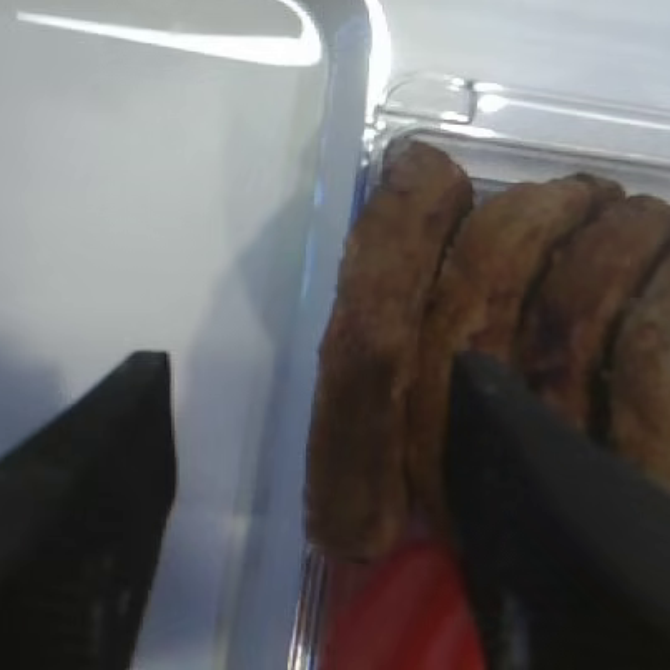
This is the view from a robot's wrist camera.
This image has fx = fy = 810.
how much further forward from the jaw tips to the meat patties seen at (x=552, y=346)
About 1.5 in along the axis.
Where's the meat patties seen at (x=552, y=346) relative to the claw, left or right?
It's right for the meat patties seen at (x=552, y=346).
